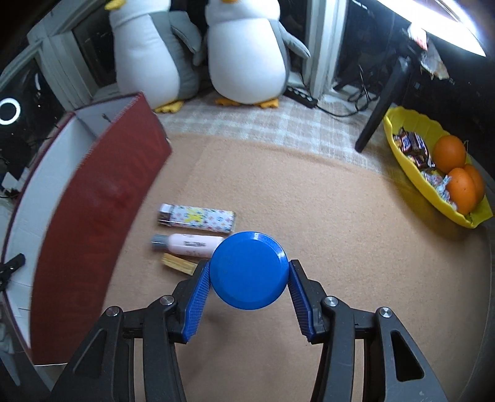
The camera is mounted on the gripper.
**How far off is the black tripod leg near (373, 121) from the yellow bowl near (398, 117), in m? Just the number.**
0.085

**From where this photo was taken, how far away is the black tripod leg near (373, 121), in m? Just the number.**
0.188

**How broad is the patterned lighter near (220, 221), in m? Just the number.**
0.021

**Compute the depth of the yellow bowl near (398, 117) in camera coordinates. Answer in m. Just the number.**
0.205

